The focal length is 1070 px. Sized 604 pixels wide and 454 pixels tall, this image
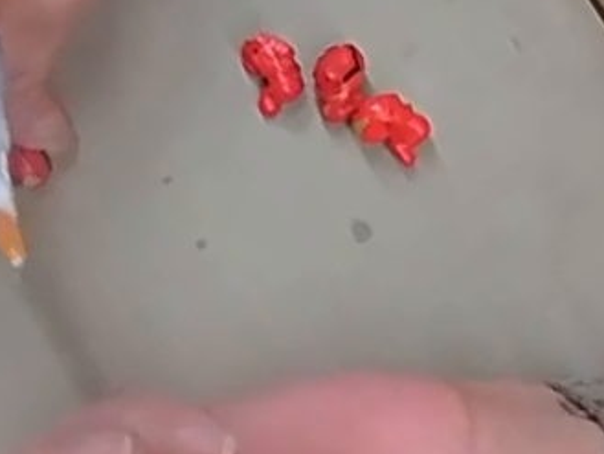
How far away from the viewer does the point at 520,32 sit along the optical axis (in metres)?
0.30

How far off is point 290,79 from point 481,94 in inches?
2.11

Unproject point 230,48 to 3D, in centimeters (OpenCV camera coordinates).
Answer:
(-2.0, -4.9, 29.1)

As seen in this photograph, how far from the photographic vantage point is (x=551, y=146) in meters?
0.29

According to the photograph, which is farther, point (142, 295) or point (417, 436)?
point (142, 295)

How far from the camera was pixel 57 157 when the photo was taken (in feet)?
0.92

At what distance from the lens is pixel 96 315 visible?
27.6 cm

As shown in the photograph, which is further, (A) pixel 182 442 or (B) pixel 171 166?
(B) pixel 171 166

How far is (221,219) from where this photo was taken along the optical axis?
28.7 cm

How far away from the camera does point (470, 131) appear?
0.953 feet

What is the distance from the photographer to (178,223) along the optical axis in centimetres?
28.5

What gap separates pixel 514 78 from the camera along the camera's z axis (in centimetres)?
29.4

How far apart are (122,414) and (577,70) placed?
0.511 ft

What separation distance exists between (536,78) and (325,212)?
0.228ft

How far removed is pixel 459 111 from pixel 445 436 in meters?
0.10

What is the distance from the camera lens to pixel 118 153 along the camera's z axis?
28.4cm

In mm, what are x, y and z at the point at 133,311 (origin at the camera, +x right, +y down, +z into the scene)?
(-44, 22, 278)

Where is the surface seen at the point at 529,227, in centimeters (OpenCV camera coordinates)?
(6.1, 0.0, 28.7)

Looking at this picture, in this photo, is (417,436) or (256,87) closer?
(417,436)

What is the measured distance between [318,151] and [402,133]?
0.94 inches
